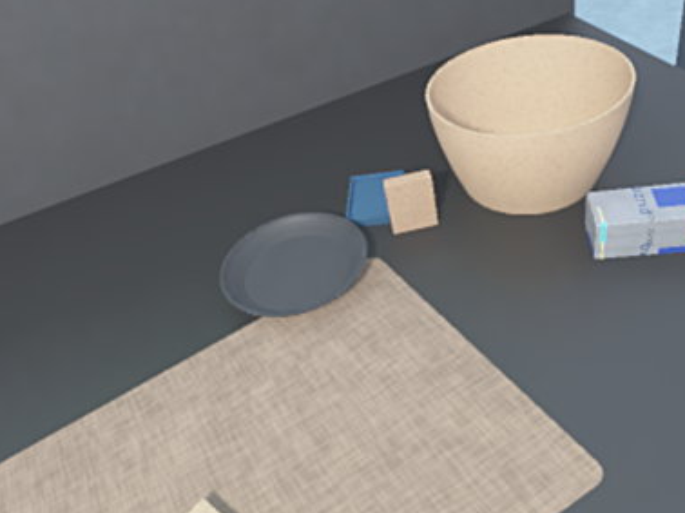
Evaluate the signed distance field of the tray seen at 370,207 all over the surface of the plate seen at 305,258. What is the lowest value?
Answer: Around 0.011 metres.
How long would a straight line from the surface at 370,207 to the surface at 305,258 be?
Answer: Around 0.103 metres.
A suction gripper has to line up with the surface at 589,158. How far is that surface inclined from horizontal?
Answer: Around 76 degrees.
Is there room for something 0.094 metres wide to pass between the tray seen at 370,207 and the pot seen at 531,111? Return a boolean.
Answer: False
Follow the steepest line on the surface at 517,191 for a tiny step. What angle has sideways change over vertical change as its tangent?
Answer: Around 17 degrees.
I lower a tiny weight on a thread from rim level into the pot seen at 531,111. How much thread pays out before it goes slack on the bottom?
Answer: Around 0.112 metres.
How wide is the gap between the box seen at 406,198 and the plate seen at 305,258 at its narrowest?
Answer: Around 0.034 metres.
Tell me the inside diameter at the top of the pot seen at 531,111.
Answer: Around 0.195 metres.
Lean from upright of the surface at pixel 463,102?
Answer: Around 14 degrees.
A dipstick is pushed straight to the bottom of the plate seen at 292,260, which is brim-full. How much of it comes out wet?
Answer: Around 0.015 metres.
